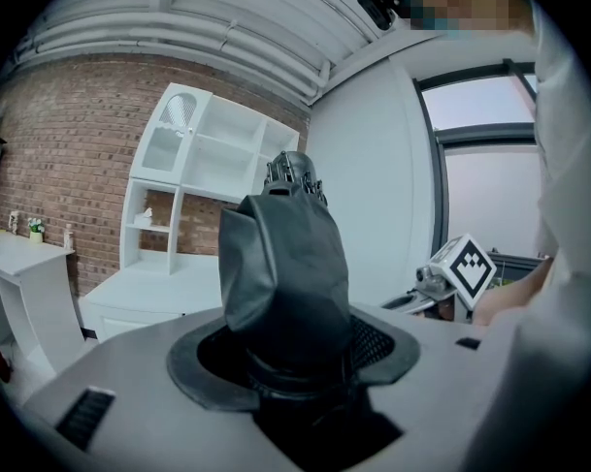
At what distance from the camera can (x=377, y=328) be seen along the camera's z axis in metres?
0.067

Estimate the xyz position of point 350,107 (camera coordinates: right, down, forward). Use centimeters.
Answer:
(54.0, -124.7, 108.3)

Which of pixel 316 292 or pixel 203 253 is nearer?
pixel 316 292

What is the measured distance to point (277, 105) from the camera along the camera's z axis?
4.192 ft

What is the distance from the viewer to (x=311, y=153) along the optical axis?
1.477 meters

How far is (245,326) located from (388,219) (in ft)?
3.155

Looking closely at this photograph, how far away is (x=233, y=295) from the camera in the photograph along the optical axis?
0.227 ft

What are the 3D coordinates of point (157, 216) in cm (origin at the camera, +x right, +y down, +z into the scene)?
(-99.0, -13.2, 81.6)

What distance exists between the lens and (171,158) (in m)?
0.617

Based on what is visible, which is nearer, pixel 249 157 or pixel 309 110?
pixel 249 157

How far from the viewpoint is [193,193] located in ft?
2.845

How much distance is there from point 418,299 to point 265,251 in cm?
22.4

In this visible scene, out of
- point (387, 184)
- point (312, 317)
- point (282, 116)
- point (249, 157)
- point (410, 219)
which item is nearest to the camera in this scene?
point (312, 317)

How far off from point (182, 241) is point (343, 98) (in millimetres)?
2046

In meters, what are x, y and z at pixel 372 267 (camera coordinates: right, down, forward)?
(0.482, 0.198, 0.856)

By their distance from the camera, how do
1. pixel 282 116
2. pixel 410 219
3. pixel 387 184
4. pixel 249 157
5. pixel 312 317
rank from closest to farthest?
pixel 312 317, pixel 410 219, pixel 387 184, pixel 249 157, pixel 282 116

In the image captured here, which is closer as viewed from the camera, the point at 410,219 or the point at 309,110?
the point at 410,219

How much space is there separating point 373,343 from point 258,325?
2.55 inches

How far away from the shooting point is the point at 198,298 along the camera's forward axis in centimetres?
54.9

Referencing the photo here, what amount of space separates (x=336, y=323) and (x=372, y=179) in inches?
42.37

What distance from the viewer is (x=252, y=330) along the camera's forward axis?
6.4 centimetres

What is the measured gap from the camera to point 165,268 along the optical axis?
0.730 metres
